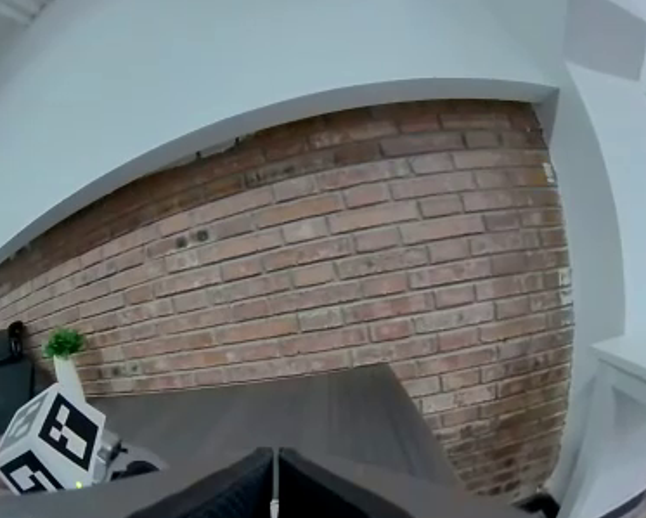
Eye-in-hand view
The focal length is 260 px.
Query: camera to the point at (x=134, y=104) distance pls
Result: 0.607 m
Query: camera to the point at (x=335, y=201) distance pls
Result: 0.714 m
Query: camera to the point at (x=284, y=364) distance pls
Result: 0.681 m
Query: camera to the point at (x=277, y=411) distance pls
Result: 0.482 m
